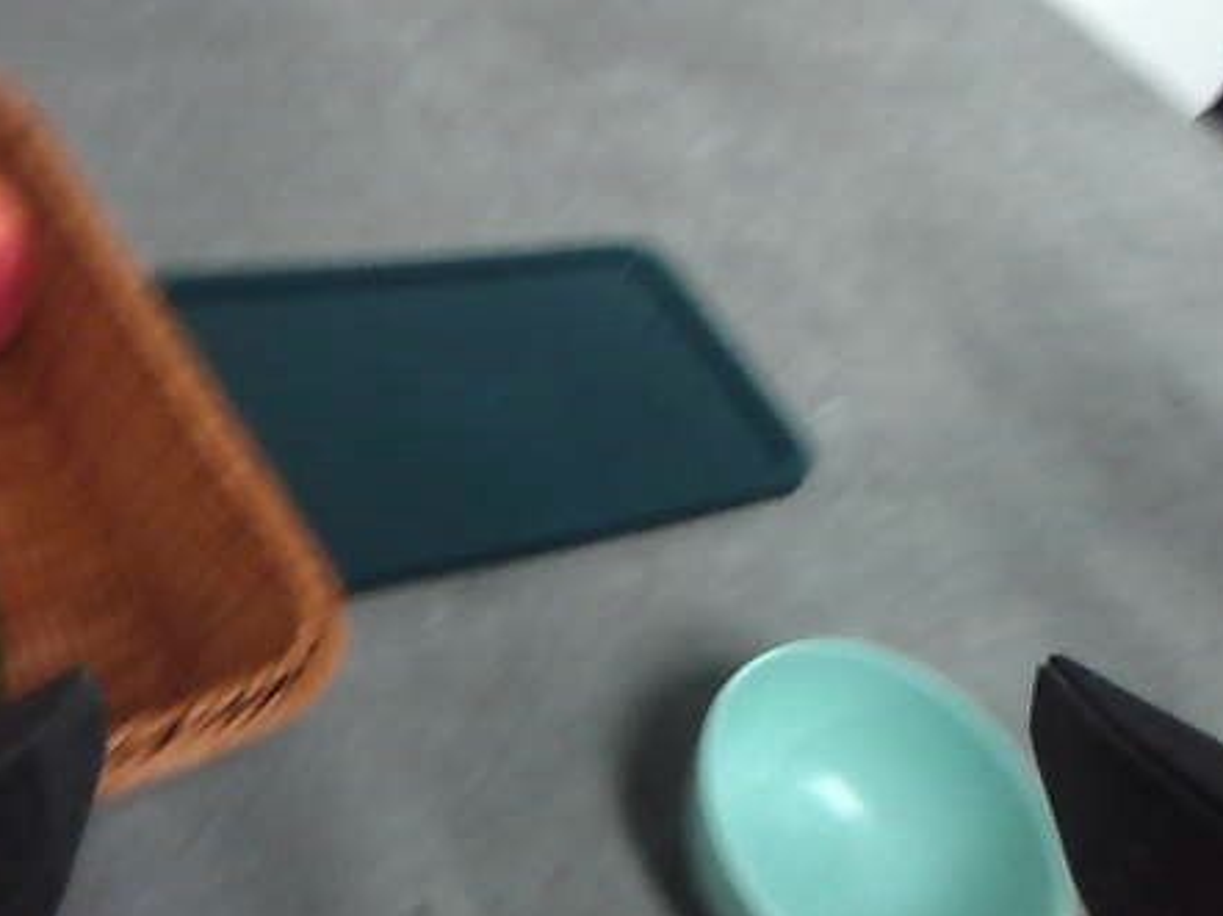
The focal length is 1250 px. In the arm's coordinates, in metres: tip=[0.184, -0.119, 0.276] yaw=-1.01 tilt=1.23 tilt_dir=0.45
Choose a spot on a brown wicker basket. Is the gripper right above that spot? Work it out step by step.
Brown wicker basket: at (139, 541)
Going straight down, the gripper lands: below the picture
Offset right in the picture ≈ -0.075 m
Offset up in the picture ≈ 0.203 m
Picture right, in the arm's axes = (cos(yaw), sin(yaw)) = (cos(-1.01), sin(-1.01)) = (0.532, -0.847)
Picture up, in the arm's axes = (-sin(yaw), cos(yaw)) = (0.847, 0.532)
Move = offset right · picture right + offset up · picture up = -0.075 · (0.532, -0.847) + 0.203 · (0.847, 0.532) = (0.132, 0.172) m
Target = tip + move = (0.184, -0.119) + (0.132, 0.172) = (0.316, 0.053) m
Distance to move = √(0.132² + 0.172²) = 0.217 m
Lined up (within 0.02 m)? 0.217 ≥ 0.02, so no
